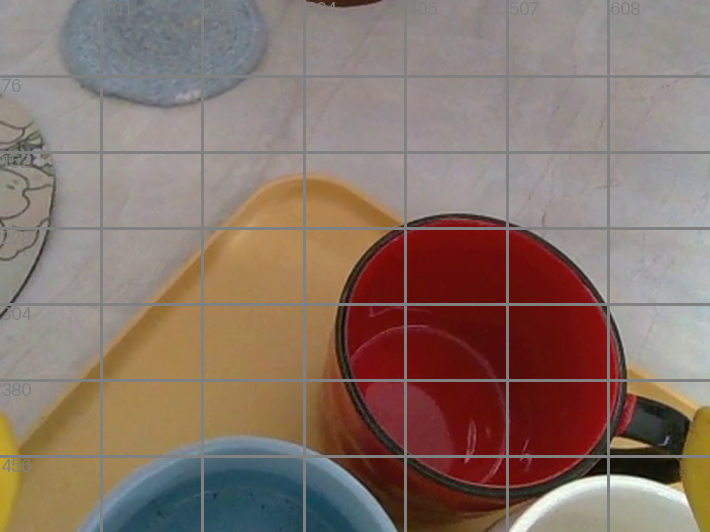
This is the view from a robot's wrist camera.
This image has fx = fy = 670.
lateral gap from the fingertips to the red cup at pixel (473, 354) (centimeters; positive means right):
5.3
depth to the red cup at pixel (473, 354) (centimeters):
27.4
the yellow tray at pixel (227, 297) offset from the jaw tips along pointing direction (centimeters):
16.8
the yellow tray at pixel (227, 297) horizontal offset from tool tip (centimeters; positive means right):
-5.0
